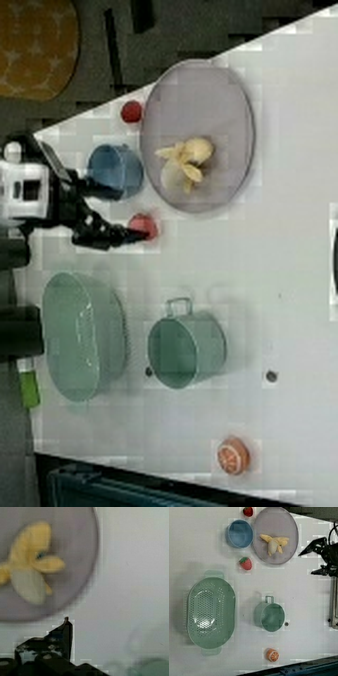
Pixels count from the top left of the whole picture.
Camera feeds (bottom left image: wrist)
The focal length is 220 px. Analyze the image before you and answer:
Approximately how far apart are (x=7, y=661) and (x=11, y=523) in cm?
27.7

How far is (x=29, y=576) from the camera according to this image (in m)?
0.293

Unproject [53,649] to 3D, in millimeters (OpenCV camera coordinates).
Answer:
(-16, 30, 112)

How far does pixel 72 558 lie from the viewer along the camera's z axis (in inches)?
12.91

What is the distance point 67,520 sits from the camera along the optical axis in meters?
0.323

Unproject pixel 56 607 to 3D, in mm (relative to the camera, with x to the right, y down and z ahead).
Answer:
(-42, 24, 331)

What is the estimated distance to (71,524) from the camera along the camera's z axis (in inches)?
12.74

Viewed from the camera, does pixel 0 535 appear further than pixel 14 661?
Yes

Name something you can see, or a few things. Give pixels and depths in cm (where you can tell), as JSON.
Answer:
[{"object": "plate", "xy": [83, 588]}, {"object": "banana", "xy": [25, 568], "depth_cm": 29.2}]

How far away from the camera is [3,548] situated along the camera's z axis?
32.6 cm

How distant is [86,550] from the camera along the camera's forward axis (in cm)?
32.7

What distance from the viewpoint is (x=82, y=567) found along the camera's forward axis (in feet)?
1.080

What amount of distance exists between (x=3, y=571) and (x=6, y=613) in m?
0.065

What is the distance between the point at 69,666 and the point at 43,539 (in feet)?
0.763

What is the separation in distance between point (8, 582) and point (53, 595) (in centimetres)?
7.0

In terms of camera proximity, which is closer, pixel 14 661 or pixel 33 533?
pixel 14 661

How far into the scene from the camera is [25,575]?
0.292m
